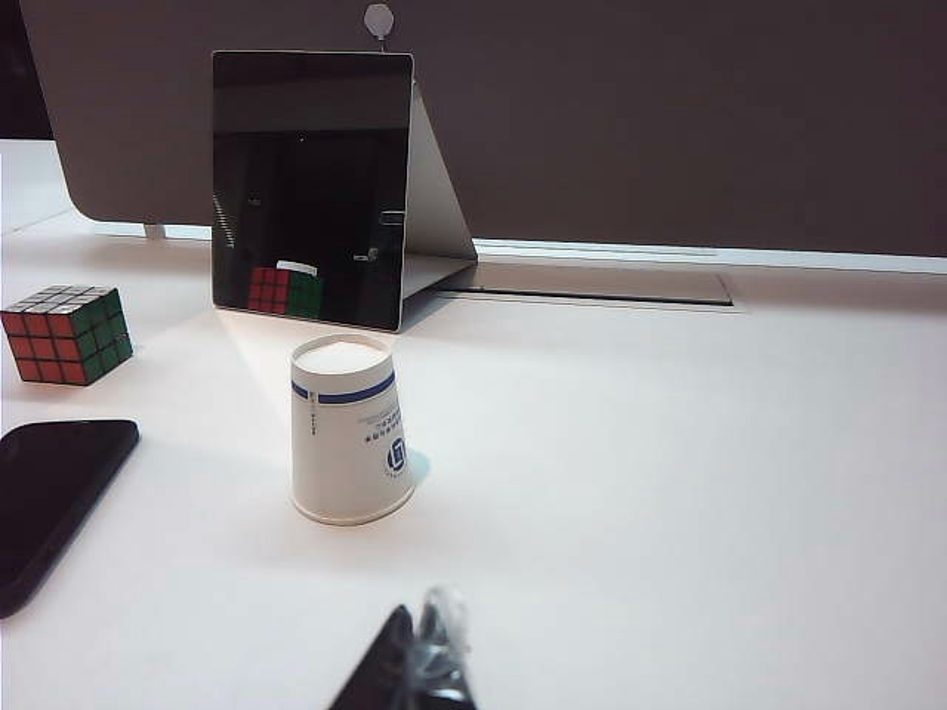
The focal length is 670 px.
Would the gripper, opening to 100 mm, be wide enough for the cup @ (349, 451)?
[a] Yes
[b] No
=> [a] Yes
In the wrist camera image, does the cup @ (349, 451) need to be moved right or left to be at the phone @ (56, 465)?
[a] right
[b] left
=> [b] left
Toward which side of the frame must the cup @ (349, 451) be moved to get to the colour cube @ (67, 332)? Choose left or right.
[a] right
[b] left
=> [b] left
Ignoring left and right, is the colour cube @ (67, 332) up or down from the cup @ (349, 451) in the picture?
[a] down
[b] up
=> [b] up
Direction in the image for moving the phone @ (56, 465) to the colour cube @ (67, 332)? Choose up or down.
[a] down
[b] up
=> [b] up
